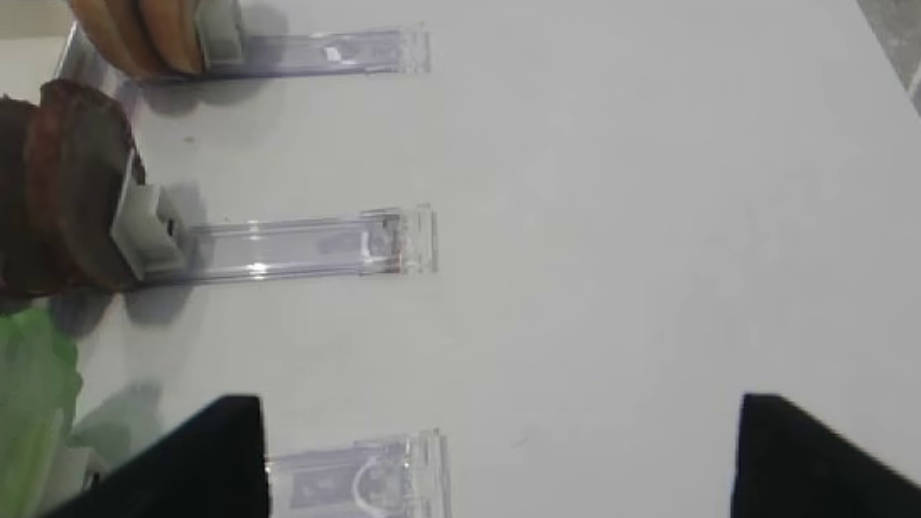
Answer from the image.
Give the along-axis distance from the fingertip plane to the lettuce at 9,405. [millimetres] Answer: Looks like 136 mm.
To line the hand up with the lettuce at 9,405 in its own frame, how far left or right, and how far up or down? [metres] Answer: Move the gripper 0.162 m to the left and 0.072 m down.
